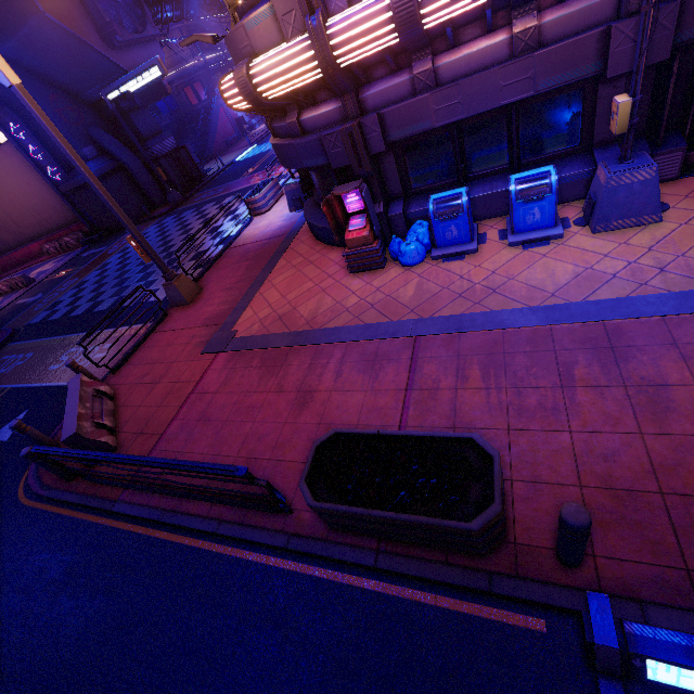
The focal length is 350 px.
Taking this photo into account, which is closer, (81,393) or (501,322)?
(501,322)

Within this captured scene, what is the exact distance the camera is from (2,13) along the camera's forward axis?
60.8 ft

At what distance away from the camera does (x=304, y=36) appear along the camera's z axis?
6.57m

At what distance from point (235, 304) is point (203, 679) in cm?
822

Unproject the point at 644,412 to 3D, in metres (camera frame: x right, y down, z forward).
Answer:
(3.59, 0.79, 4.18)

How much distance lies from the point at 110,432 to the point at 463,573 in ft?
25.2

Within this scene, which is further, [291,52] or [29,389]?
[29,389]

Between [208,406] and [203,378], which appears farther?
[203,378]

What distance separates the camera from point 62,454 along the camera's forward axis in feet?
18.6

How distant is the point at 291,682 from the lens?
3711 mm

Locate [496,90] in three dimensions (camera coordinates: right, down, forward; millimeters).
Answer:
(2919, -5020, 6793)

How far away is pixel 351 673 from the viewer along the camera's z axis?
3586mm

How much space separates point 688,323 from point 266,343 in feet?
24.3

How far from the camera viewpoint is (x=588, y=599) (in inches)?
126

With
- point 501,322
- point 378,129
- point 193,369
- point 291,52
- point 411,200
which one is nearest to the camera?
point 501,322

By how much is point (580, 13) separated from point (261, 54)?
19.9ft

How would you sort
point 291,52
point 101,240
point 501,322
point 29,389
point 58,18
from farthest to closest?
point 101,240
point 58,18
point 29,389
point 291,52
point 501,322

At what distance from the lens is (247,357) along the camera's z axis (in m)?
8.04

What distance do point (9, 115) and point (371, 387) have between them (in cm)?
3275

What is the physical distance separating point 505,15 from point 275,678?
10.7m

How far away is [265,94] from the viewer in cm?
774

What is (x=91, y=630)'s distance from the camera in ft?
16.1

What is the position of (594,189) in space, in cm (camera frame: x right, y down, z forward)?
(488, -311, 683)
